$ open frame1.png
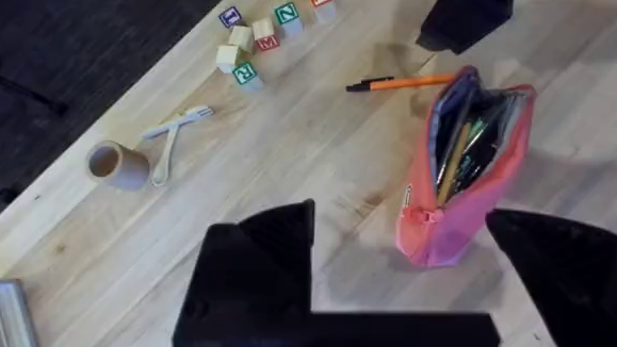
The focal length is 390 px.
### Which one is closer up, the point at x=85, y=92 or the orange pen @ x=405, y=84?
The orange pen @ x=405, y=84.

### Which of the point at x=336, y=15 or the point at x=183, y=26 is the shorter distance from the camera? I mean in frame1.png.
The point at x=336, y=15.

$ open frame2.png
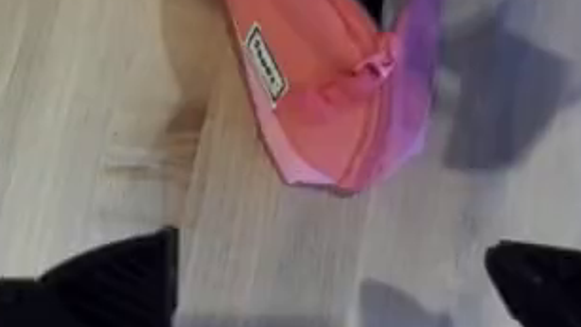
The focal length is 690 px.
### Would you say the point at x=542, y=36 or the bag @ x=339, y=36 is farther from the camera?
The point at x=542, y=36.

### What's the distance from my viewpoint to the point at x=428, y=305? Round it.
Around 35 cm.

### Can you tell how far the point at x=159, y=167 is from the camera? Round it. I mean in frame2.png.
Around 35 cm.

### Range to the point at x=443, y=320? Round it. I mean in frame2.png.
Around 35 cm.

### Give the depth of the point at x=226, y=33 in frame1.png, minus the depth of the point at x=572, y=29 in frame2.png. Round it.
20 cm.

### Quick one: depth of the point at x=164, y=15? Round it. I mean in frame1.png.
Around 182 cm.

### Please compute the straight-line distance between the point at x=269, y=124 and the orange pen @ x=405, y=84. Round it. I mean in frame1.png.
Around 19 cm.

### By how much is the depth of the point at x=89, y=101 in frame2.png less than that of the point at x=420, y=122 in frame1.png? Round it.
14 cm.

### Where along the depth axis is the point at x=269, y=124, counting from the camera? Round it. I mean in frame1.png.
Around 55 cm.

